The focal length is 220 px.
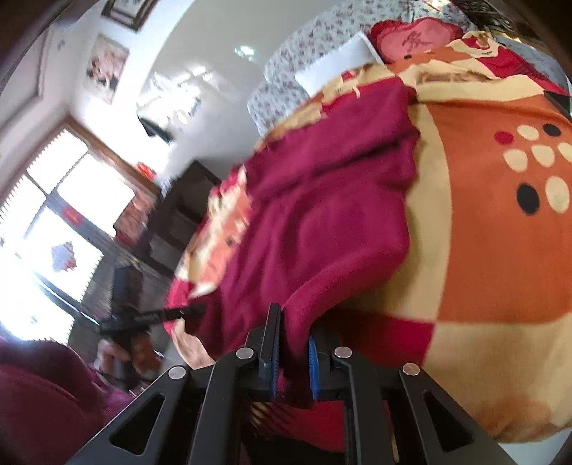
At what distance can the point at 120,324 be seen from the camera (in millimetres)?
229

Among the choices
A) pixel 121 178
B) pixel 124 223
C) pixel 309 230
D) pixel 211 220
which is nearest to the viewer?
pixel 309 230

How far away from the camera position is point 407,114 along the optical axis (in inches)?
8.25

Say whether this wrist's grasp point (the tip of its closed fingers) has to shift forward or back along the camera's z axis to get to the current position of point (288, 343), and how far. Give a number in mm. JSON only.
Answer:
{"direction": "back", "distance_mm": 35}

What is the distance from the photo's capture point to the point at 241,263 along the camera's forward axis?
0.374 metres

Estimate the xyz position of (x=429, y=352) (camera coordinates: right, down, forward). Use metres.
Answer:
(0.102, 0.070, 0.123)

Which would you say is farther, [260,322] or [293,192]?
[293,192]

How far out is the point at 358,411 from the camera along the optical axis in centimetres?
4.9

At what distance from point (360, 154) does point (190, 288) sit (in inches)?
18.58

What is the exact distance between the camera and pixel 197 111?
1.420m

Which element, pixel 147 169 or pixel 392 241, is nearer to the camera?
pixel 392 241

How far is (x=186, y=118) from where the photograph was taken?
1486 mm

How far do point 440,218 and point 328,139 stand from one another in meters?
0.233

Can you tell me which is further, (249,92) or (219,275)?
(249,92)

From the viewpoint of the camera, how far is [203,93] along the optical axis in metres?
1.268

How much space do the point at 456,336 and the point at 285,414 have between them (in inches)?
6.28

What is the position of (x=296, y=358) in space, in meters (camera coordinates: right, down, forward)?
(0.004, 0.047, 0.092)

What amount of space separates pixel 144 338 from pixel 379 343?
1.039 ft

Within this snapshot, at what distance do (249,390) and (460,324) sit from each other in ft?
0.481

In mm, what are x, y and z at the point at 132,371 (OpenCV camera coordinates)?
(-238, 179, 241)

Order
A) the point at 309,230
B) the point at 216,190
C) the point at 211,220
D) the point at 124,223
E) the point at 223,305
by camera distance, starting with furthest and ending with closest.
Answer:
the point at 124,223 → the point at 216,190 → the point at 211,220 → the point at 223,305 → the point at 309,230

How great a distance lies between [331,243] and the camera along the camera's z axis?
9.03 inches

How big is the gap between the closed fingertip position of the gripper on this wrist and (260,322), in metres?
0.126

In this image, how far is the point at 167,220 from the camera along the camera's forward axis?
157.1 cm

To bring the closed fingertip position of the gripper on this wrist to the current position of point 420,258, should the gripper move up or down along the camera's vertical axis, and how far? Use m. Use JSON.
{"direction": "up", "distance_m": 0.033}

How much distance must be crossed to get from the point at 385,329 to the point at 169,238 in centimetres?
175.6

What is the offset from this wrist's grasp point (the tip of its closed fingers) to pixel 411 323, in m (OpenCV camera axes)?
(0.094, 0.016, 0.016)
